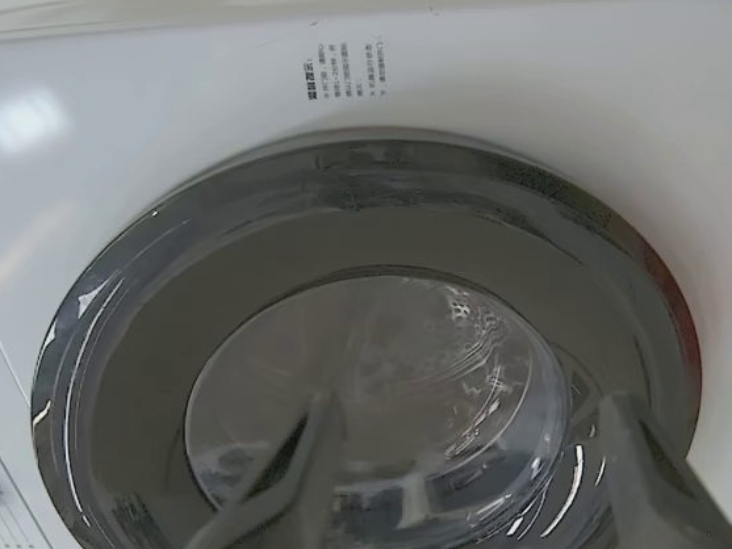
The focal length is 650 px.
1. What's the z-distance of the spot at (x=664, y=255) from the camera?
Approx. 43.9 cm
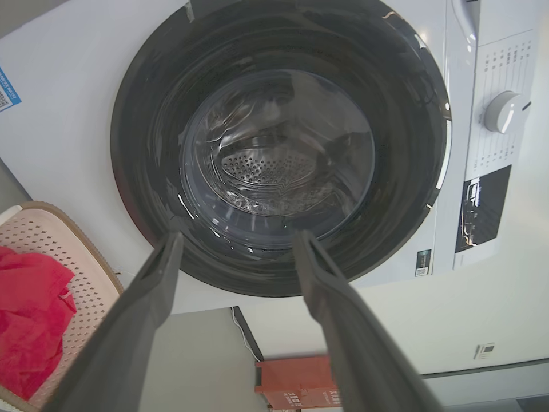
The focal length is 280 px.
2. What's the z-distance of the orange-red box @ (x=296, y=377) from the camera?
Approx. 155.6 cm
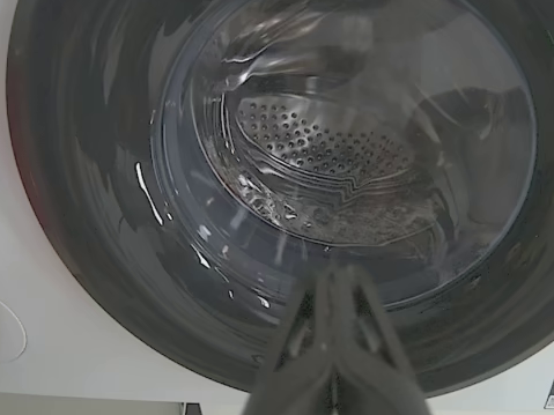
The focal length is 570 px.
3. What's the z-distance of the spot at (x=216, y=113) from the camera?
Approx. 47.2 cm
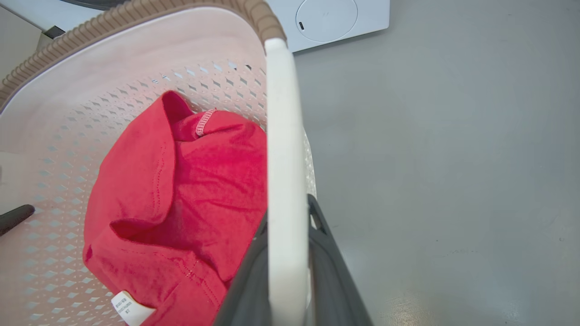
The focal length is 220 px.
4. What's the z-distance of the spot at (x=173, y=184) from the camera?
Approx. 17.1 cm
